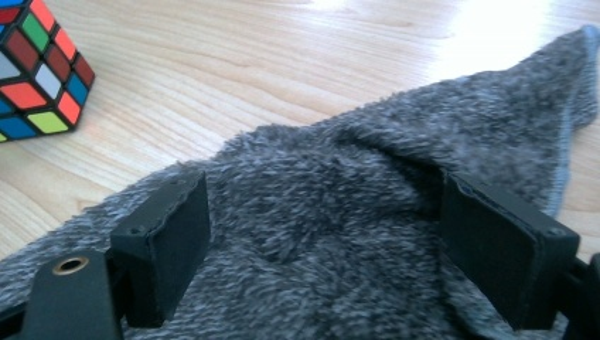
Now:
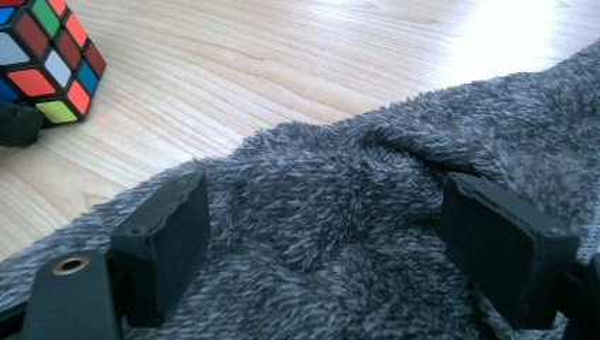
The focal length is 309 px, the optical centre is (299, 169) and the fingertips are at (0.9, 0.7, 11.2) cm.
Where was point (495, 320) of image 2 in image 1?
[458, 301]
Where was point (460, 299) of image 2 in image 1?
[428, 283]
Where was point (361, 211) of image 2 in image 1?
[334, 205]
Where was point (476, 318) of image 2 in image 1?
[442, 299]
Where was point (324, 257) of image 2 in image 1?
[300, 248]
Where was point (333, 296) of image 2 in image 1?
[305, 283]
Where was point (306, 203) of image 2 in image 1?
[281, 199]
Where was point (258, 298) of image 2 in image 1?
[239, 288]
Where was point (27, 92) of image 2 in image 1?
[19, 105]
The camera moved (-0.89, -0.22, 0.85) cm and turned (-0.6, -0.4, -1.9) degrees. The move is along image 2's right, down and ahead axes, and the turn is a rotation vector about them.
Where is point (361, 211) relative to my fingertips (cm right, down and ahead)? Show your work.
Same point in image 1: (334, 205)
Lens distortion: small
Corrected for the turn = (334, 205) rotated by (0.6, 0.4, 1.9) degrees = (335, 203)
Shift in x = 335 − 361 = -26 px
Pixels from centre = 335 − 299 = 36 px
Depth = (focal length × move right − pixels from centre × move ahead) ÷ shift = (309 × (-0.89) − 36 × 0.85) ÷ (-26) = (-275.01 − 30.6) ÷ (-26) = -305.61 ÷ (-26) = 11.8 cm
Right of the camera = (x − centre x) × depth ÷ focal length = (361 − 299) × 11.8 ÷ 309 = 2.4 cm
Down from the camera = (y − centre y) × depth ÷ focal length = (211 − 169) × 11.8 ÷ 309 = 1.6 cm
Offset = (right, down, depth) − fingertips = (2.4, 1.6, 11.8) − (0.9, 0.7, 11.2) = (1.5, 0.9, 0.6) cm
Would the fingertips close on that exact spot? maybe
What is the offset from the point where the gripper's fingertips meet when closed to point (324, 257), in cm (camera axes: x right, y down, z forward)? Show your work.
Same point in image 1: (300, 248)
Lens distortion: small
Corrected for the turn = (300, 248) rotated by (0.6, 0.4, 1.9) degrees = (300, 245)
Shift in x = 300 − 324 = -24 px
Pixels from centre = 300 − 299 = 1 px
Depth = (focal length × move right − pixels from centre × move ahead) ÷ shift = (309 × (-0.89) − 1 × 0.85) ÷ (-24) = (-275.01 − 0.85) ÷ (-24) = -275.86 ÷ (-24) = 11.5 cm
Right of the camera = (x − centre x) × depth ÷ focal length = (324 − 299) × 11.5 ÷ 309 = 0.9 cm
Down from the camera = (y − centre y) × depth ÷ focal length = (257 − 169) × 11.5 ÷ 309 = 3.3 cm
Offset = (right, down, depth) − fingertips = (0.9, 3.3, 11.5) − (0.9, 0.7, 11.2) = (0.0, 2.6, 0.3) cm
Would the fingertips close on that exact spot? no
